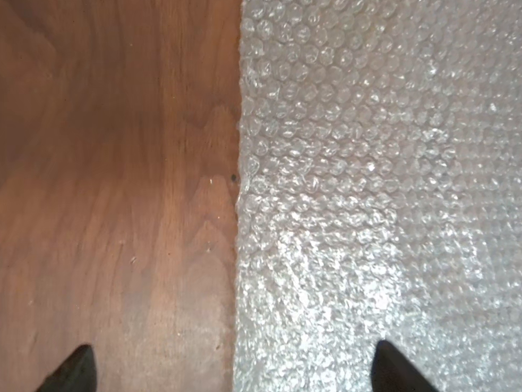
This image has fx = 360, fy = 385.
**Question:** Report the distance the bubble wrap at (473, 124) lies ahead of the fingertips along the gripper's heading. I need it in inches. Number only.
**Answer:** 5.6

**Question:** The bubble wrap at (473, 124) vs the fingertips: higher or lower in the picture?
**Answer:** higher

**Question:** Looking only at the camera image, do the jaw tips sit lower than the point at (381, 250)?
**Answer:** yes

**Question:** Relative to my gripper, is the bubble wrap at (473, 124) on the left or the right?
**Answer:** right

